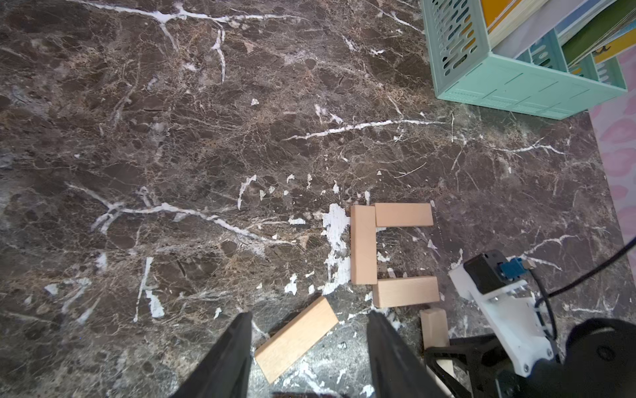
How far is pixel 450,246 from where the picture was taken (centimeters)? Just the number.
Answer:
32.3
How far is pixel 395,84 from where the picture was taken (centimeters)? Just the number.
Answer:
35.0
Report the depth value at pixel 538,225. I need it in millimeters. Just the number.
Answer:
383
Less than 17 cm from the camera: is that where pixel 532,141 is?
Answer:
no
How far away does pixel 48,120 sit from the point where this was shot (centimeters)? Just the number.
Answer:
21.6
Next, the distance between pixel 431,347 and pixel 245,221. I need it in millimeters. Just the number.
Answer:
257
